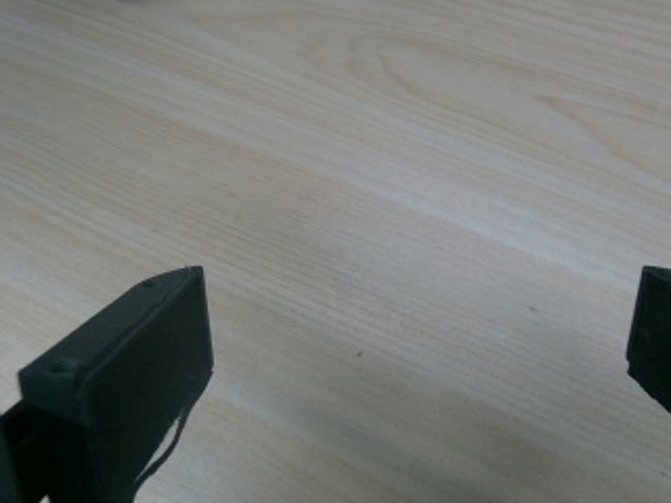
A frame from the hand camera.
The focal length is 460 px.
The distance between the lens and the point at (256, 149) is 173 millimeters.
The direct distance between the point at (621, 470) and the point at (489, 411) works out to 37 millimeters.
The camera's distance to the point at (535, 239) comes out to 146 millimeters.
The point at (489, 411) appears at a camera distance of 123 millimeters.
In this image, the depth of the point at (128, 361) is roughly 67 millimeters.
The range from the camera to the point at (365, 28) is 201 millimeters.
